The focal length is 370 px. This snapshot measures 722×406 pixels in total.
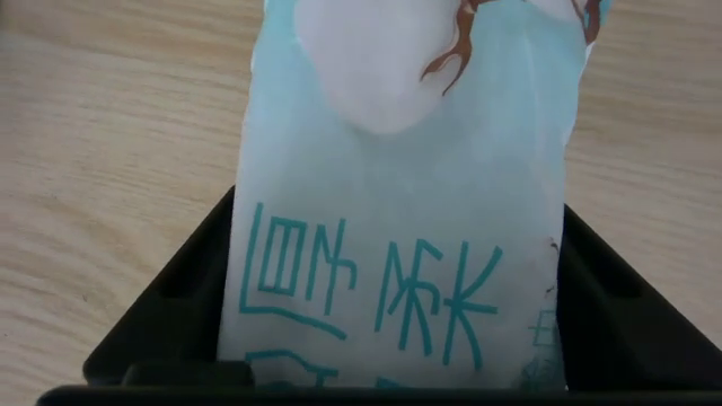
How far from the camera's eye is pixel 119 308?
0.569 feet

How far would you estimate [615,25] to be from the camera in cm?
16.0
